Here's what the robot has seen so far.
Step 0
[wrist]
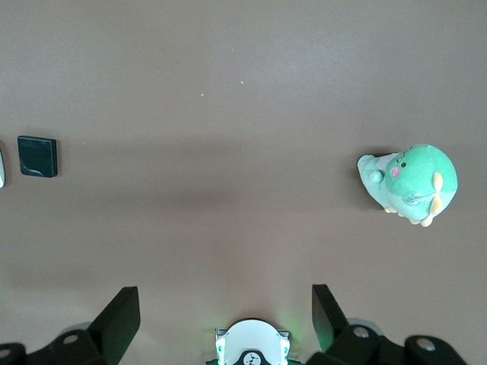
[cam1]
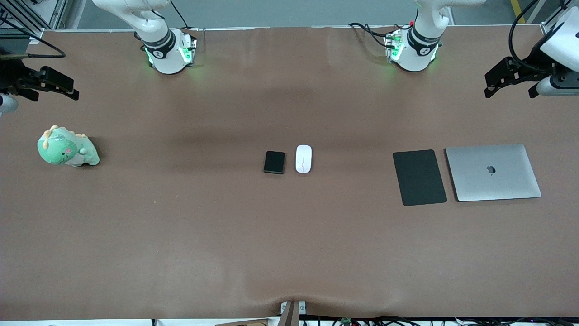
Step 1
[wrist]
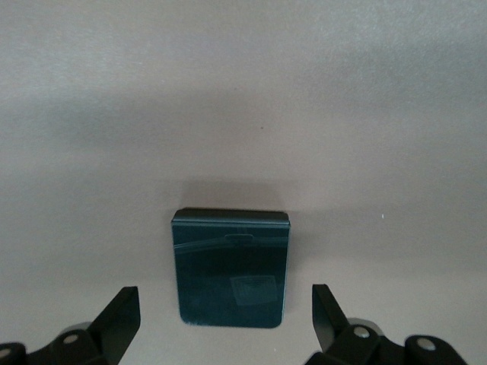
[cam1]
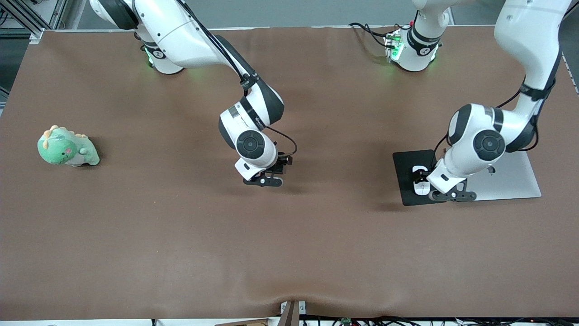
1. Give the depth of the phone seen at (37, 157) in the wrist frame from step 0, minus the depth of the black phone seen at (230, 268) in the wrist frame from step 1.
0.438m
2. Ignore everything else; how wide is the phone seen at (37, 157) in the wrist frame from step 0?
about 0.077m
